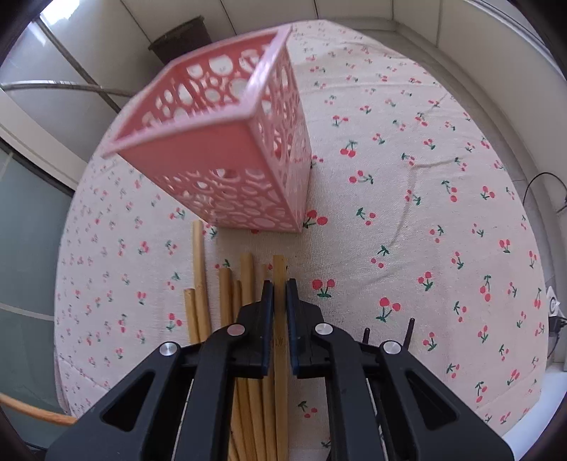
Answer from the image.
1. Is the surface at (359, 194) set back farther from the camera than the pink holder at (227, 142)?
yep
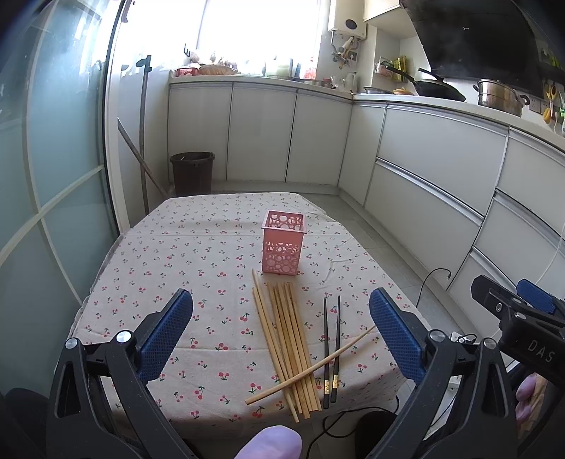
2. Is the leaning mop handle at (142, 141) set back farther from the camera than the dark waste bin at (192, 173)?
nope
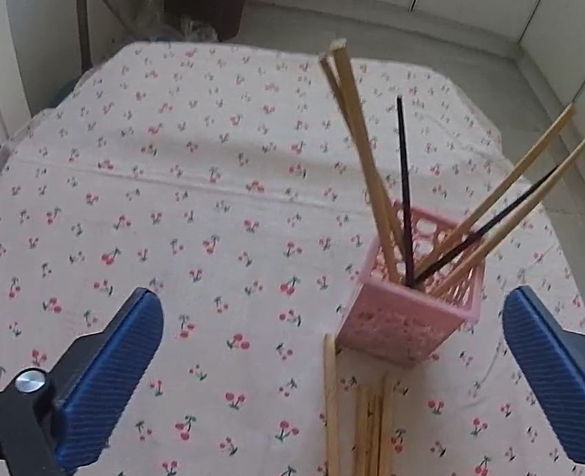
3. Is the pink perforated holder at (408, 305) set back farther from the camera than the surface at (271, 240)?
nope
